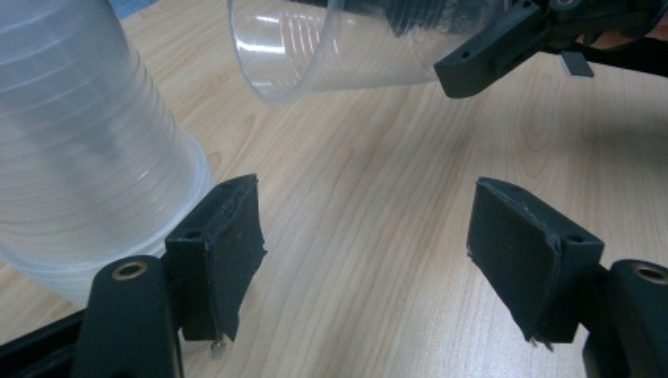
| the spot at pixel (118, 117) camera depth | 9.1 cm |
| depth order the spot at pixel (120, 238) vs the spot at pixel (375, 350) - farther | the spot at pixel (375, 350) |
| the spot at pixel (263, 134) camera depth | 27.8 cm |
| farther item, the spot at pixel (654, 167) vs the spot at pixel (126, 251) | the spot at pixel (654, 167) |
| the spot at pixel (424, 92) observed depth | 31.7 cm |
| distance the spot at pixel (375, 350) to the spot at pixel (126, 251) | 12.5 cm |
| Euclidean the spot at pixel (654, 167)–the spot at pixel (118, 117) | 34.0 cm |
